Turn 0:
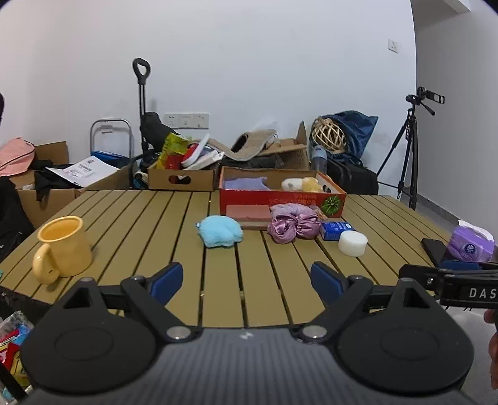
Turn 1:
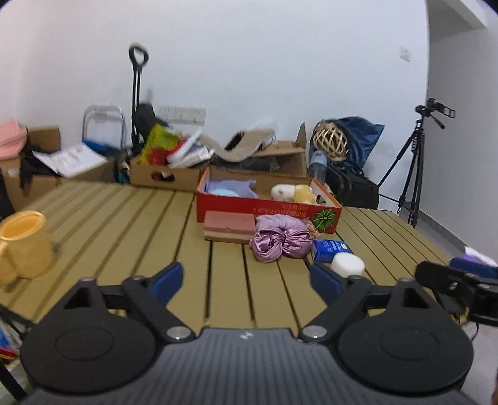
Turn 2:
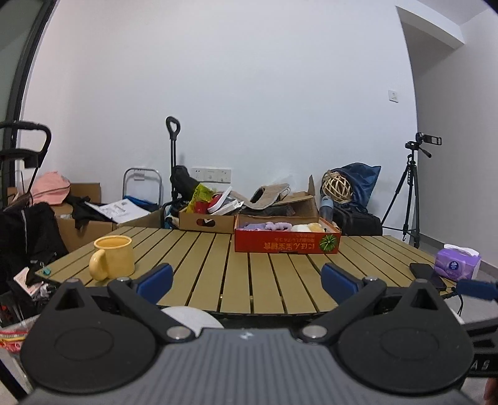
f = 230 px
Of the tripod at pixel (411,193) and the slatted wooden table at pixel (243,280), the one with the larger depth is the tripod.
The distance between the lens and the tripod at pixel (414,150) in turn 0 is 1.005 m.
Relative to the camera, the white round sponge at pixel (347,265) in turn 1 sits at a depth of 0.363 m.
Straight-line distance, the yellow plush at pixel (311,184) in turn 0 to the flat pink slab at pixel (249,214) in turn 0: 0.264 m.
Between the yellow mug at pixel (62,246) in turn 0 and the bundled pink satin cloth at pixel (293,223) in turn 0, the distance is 0.445 m.
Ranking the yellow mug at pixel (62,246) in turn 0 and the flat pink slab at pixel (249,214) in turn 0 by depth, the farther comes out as the flat pink slab.
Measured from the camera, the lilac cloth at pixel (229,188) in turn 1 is 0.643 m away.
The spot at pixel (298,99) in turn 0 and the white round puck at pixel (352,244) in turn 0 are 1.047 m apart.
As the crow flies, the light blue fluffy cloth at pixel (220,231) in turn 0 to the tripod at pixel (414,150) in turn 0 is 1.167 m.
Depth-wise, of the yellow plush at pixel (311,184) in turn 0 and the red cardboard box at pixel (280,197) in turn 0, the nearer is the red cardboard box.
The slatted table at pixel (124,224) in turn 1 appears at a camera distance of 0.447 m.
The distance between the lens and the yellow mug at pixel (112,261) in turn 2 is 0.438 m.
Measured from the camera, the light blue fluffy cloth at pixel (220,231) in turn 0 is 0.442 m away.
